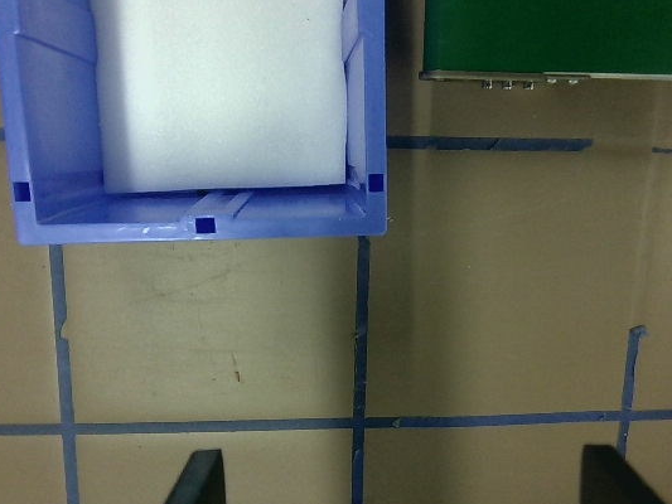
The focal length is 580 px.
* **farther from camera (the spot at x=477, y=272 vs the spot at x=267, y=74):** spot at x=477, y=272
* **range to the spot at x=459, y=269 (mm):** 486
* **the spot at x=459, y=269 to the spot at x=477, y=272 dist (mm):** 16
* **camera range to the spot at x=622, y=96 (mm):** 463
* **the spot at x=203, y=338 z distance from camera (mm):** 488
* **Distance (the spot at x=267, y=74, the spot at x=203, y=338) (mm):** 219
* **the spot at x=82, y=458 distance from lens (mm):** 504
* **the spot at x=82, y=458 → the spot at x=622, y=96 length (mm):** 540
